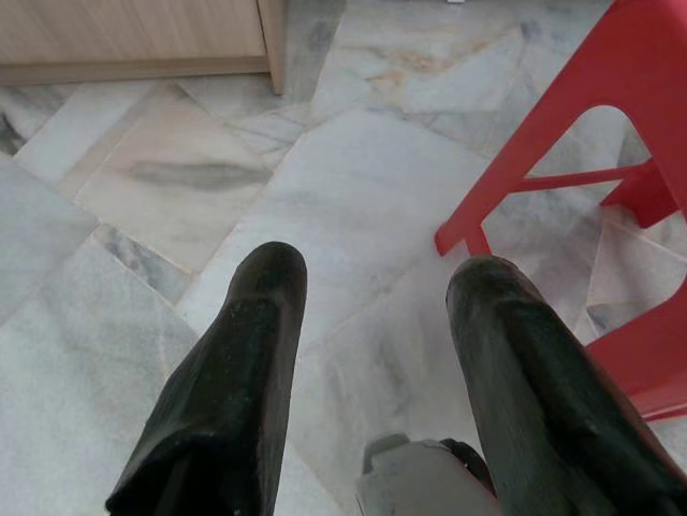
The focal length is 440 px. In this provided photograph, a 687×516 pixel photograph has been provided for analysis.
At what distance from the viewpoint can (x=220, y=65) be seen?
784 millimetres

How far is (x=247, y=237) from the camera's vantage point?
2.344 feet

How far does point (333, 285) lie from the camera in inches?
26.66

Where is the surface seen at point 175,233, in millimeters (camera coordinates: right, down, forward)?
(-286, -44, 719)

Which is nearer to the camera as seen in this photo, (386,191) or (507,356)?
(507,356)

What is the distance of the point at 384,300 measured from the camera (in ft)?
2.189

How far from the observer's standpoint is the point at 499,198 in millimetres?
510

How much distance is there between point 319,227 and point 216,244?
17.1cm

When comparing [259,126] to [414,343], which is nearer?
[414,343]

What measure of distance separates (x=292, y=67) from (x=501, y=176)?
55.6cm

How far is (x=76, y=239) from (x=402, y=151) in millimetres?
577

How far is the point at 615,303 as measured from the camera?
26.40 inches

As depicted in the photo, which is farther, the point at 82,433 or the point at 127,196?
the point at 127,196

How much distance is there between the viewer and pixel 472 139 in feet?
2.627

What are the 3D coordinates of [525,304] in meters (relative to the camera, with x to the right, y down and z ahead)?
(0.031, 0.008, 0.075)

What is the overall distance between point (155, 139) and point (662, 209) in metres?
0.873

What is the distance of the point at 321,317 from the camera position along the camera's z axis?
0.656m

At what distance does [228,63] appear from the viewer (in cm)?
78.4

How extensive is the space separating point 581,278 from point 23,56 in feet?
3.318

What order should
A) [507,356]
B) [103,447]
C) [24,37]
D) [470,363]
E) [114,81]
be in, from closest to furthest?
[507,356] → [470,363] → [103,447] → [24,37] → [114,81]

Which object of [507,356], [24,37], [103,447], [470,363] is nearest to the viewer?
[507,356]

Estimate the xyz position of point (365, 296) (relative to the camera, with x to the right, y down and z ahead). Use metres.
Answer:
(0.028, 0.055, 0.670)

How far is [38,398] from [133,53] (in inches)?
22.62
